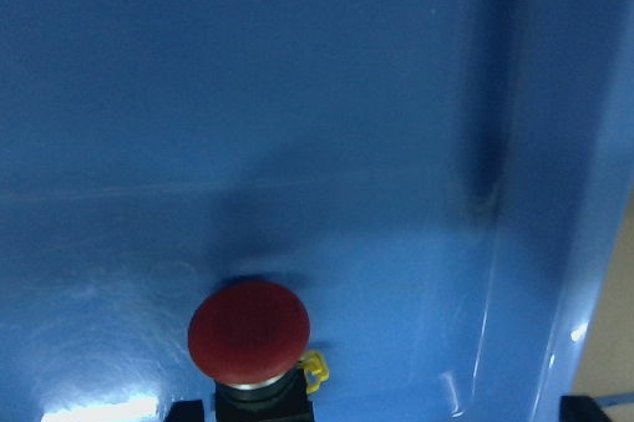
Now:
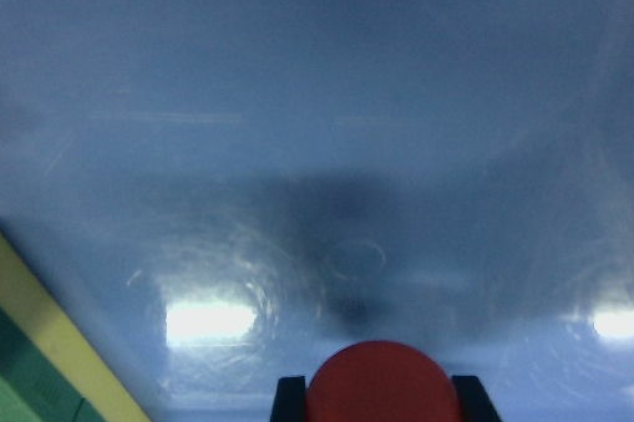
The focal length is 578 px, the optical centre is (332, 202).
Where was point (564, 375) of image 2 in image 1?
[374, 361]
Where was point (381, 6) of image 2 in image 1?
[150, 86]
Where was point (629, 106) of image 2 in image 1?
[348, 141]
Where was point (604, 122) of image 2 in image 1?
[335, 154]
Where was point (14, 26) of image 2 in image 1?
out of view
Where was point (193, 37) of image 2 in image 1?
[8, 119]
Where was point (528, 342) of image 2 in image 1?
[336, 336]
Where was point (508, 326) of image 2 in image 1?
[316, 324]
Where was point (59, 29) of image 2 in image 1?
out of view
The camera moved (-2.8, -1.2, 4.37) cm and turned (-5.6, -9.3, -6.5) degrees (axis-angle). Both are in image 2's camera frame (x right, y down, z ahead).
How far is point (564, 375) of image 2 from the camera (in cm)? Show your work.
Same point in image 1: (374, 361)
Lens distortion: small
Corrected for the turn = (374, 361) rotated by (5.6, 9.3, 6.5) degrees = (453, 314)
Parallax in x = 453 - 564 = -111 px
Pixels from centre = 453 - 332 = 121 px
Depth = (focal length * move right - pixels from centre * move ahead) / parallax = (578 * (-2.8) - 121 * 4.37) / (-111) = (-1618.4 - 528.77) / (-111) = -2147.17 / (-111) = 19.3 cm
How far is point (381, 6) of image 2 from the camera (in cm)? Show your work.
Same point in image 1: (150, 86)
Lens distortion: small
Corrected for the turn = (150, 86) rotated by (5.6, 9.3, 6.5) degrees = (263, 16)
Parallax in x = 263 - 381 = -118 px
Pixels from centre = 263 - 332 = -69 px
Depth = (focal length * move right - pixels from centre * move ahead) / parallax = (578 * (-2.8) - (-69) * 4.37) / (-118) = (-1618.4 - (-301.53)) / (-118) = -1316.87 / (-118) = 11.2 cm
